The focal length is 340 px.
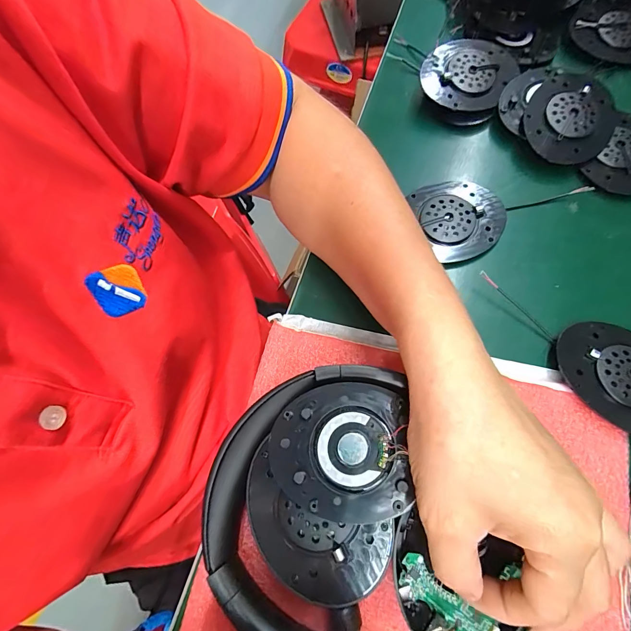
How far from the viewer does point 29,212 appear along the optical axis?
0.154 m

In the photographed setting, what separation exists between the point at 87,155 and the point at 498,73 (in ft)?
1.044

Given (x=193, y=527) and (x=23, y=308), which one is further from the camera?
(x=193, y=527)

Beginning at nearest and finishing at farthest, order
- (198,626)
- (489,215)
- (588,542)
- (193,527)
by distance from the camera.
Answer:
(588,542) → (198,626) → (489,215) → (193,527)

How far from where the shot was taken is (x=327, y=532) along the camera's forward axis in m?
0.170

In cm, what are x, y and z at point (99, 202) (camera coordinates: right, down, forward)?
(-10.1, -5.2, 17.5)

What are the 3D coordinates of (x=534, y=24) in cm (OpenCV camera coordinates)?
(19.8, -26.0, 31.3)

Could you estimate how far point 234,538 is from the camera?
182 mm

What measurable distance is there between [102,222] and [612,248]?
1.095 ft

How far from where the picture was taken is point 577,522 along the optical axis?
114mm

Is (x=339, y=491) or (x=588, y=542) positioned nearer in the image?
(x=588, y=542)

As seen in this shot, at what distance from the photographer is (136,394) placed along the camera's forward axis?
218 millimetres

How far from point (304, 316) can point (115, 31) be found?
0.556 ft

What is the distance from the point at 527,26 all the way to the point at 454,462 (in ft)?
1.286

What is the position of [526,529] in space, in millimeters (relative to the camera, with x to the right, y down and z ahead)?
(79, 80, 118)

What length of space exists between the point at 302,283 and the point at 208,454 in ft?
0.579

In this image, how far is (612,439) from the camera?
0.629 ft

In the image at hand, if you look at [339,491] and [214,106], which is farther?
[214,106]

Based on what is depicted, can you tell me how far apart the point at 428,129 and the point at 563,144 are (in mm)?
108

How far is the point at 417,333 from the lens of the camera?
0.153m

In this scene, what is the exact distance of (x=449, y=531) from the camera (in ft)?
0.428

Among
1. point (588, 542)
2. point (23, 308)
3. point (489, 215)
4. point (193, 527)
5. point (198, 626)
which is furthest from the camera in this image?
point (193, 527)

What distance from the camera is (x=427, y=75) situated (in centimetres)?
29.5
